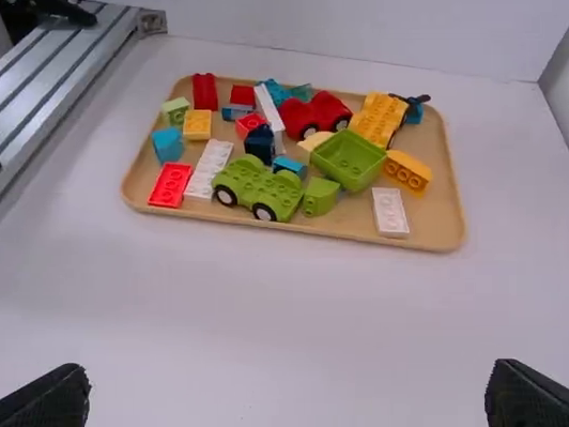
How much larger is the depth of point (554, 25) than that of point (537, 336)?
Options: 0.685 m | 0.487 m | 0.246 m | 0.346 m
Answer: 0.246 m
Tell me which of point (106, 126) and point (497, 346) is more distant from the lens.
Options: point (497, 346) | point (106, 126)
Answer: point (106, 126)
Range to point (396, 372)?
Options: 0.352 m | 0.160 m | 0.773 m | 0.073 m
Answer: 0.352 m
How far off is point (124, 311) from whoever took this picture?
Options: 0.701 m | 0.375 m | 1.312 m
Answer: 0.375 m
